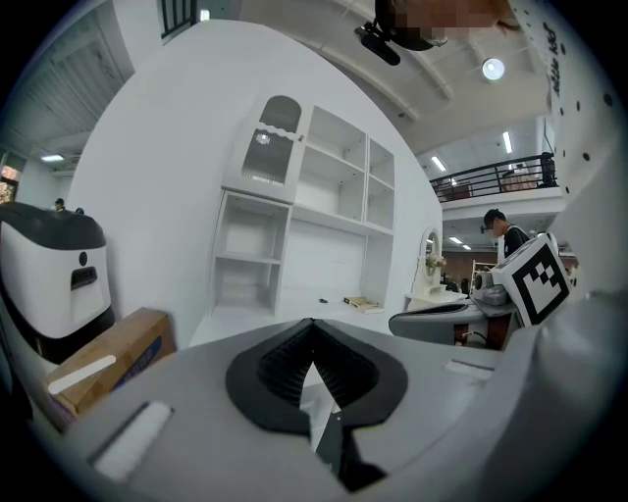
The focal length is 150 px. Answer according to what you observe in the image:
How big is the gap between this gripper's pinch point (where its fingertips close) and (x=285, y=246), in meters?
0.501

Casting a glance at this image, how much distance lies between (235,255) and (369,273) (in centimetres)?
87.8

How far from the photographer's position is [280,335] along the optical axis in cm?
7.9

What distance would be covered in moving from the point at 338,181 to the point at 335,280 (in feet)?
2.208

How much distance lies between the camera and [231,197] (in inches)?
20.68

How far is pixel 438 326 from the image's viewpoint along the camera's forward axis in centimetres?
10.1

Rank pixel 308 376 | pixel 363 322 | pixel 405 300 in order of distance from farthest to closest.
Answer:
pixel 405 300
pixel 363 322
pixel 308 376

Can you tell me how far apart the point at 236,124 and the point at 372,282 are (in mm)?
1349

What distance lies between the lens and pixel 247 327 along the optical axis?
1.507 ft

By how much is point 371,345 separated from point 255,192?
1.912ft

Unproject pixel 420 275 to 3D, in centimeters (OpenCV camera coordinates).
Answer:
(121.2, 30.3, 146.1)

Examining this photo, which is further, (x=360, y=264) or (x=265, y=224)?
(x=360, y=264)

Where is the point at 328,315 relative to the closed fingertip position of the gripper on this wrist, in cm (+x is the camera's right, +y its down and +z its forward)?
(6.3, 28.1, 59.1)

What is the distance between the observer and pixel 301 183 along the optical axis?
86.0 centimetres

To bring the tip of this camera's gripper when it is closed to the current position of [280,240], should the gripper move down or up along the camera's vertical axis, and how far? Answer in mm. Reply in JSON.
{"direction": "up", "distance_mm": 88}

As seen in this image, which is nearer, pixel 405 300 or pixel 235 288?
pixel 235 288

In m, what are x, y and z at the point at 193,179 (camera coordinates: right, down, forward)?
(-0.612, -0.351, 0.592)

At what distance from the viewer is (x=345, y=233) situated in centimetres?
102.2

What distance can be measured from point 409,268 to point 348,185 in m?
1.124

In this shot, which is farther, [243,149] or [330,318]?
[330,318]

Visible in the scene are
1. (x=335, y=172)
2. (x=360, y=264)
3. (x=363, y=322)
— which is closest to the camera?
(x=363, y=322)

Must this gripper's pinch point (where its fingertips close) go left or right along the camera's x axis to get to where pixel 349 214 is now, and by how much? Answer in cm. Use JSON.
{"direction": "right", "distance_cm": 20.7}

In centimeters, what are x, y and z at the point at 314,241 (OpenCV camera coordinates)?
(0.3, -4.3, 91.5)

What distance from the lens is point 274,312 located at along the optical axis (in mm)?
587

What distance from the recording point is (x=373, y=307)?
2.733ft

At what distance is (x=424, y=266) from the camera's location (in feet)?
4.911

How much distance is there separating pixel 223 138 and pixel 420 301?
2.041 metres
